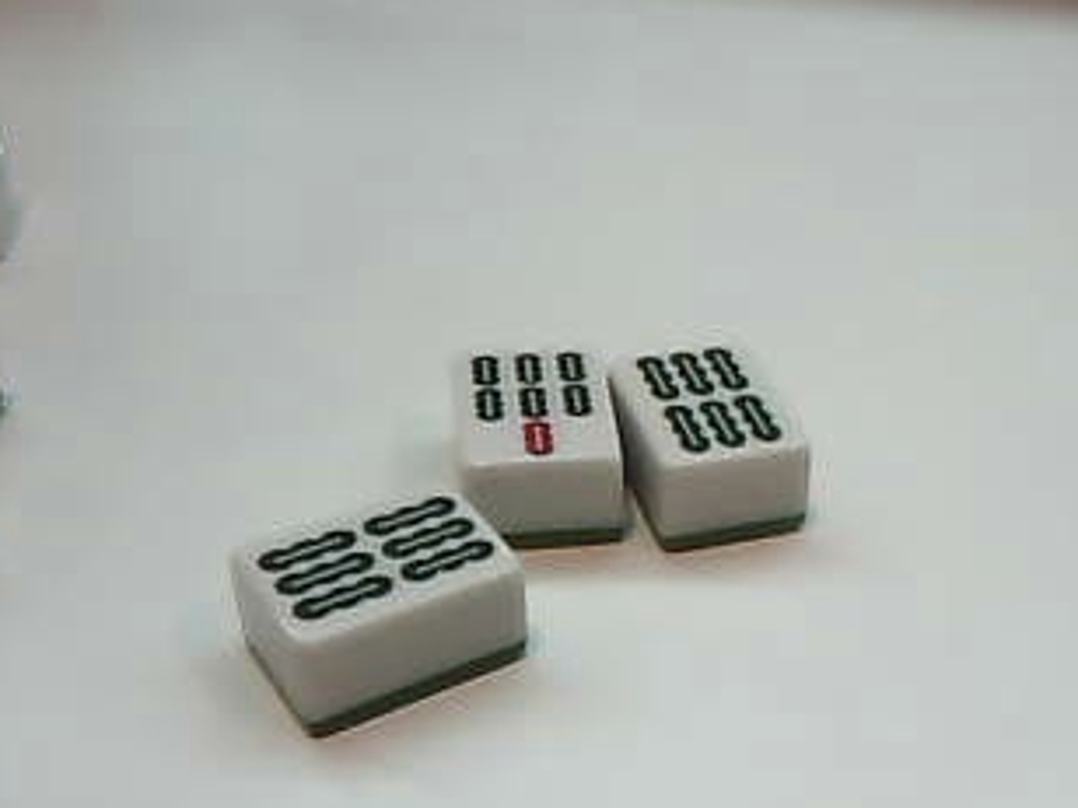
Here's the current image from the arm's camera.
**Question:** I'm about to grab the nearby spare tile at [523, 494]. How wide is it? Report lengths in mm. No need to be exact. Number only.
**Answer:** 33

